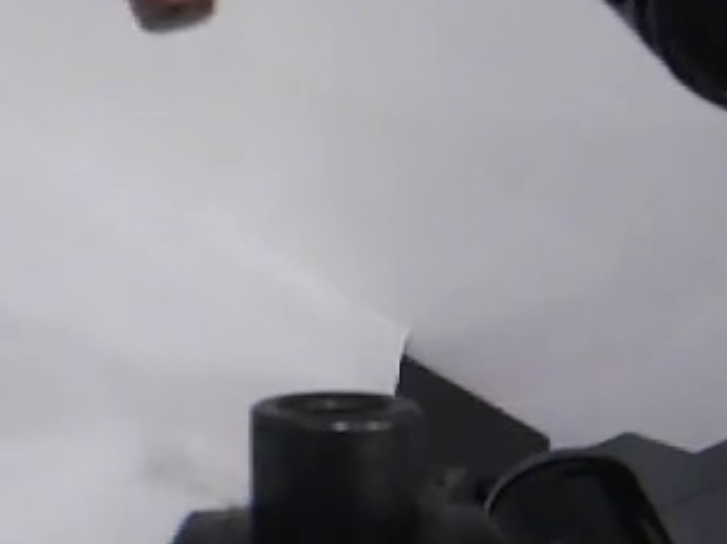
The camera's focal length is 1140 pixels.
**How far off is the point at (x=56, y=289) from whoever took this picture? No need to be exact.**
Roughly 64 centimeters from the viewpoint.

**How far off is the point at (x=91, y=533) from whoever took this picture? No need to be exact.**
Roughly 53 centimeters from the viewpoint.

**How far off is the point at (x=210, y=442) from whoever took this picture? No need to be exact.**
Roughly 61 centimeters from the viewpoint.

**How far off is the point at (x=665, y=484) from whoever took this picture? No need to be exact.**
Roughly 46 centimeters from the viewpoint.

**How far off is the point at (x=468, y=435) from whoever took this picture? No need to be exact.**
Roughly 73 centimeters from the viewpoint.

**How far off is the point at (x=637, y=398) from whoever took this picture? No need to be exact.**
Roughly 75 centimeters from the viewpoint.

